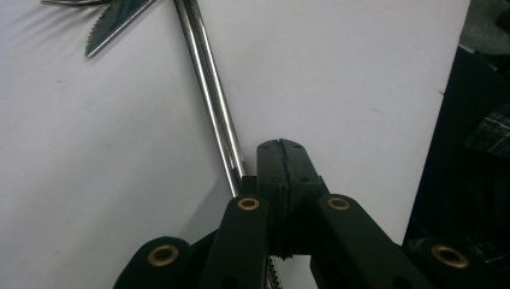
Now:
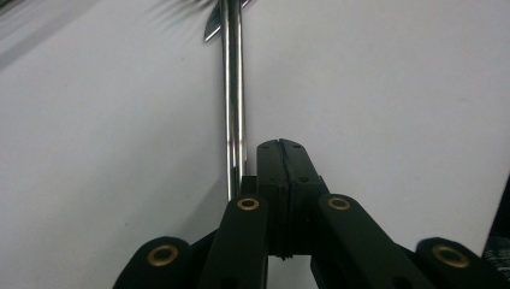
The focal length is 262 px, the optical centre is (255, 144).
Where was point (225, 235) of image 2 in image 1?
on the gripper
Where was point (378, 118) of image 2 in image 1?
[288, 135]
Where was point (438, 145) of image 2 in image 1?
[352, 160]
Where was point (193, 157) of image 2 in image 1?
[68, 201]
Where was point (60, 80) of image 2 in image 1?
out of view
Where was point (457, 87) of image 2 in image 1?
[371, 95]
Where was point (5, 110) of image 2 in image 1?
out of view
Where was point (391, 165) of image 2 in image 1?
hidden
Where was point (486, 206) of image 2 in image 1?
[399, 222]
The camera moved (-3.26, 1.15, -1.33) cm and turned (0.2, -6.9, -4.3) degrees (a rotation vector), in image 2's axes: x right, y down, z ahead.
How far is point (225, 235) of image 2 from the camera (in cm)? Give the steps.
Match in image 1: it moves with the camera, so can't triangulate
Estimated depth: about 5.9 cm
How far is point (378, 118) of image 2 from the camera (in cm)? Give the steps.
Match in image 1: (288, 135)
Lens distortion: small
With the camera's turn undone = (288, 135) rotated by (-0.2, 6.9, 4.3) degrees = (321, 139)
Parallax in x = 321 - 378 = -57 px
Pixels from centre = 321 - 255 = 66 px
Depth = (focal length * move right - pixels from centre * move ahead) / parallax = (262 * (-3.26) - 66 * (-1.33)) / (-57) = (-854.12 - (-87.78)) / (-57) = -766.34 / (-57) = 13.4 cm
